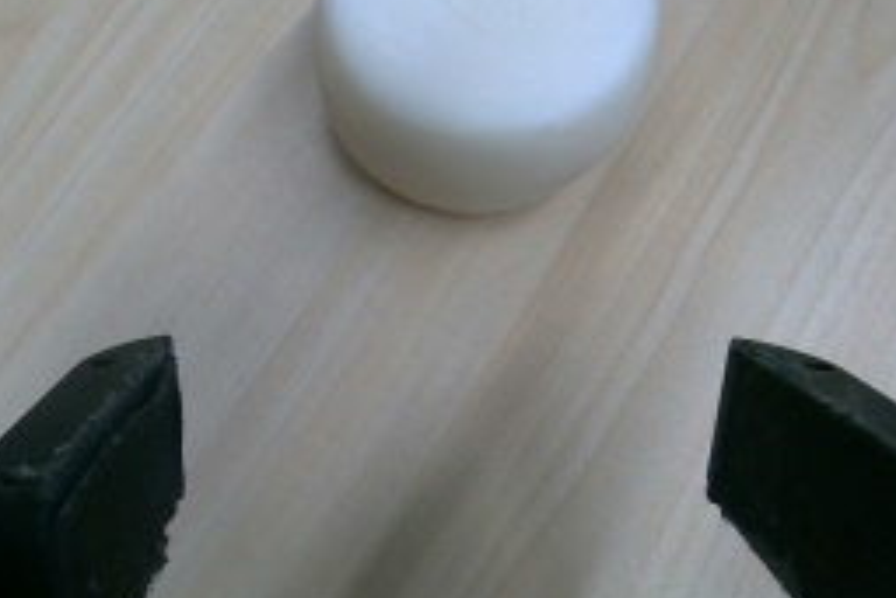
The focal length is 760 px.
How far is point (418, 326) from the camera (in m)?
0.156
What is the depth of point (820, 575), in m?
0.078
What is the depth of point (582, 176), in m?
0.149
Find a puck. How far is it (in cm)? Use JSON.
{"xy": [488, 57], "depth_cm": 13.4}
